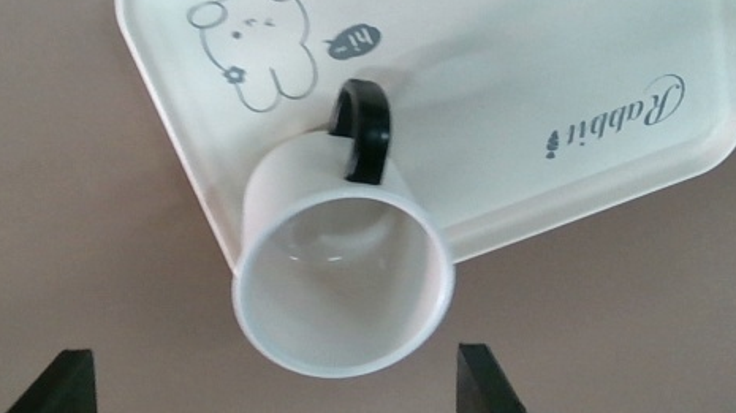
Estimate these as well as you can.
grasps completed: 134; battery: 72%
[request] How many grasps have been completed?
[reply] 134 grasps
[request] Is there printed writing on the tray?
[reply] Yes, there is.
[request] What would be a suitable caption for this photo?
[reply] A white mug with a black handle rests partly on a white tray decorated with a rabbit drawing.
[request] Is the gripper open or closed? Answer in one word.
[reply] Open
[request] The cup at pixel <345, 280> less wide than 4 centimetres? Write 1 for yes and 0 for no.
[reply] 0
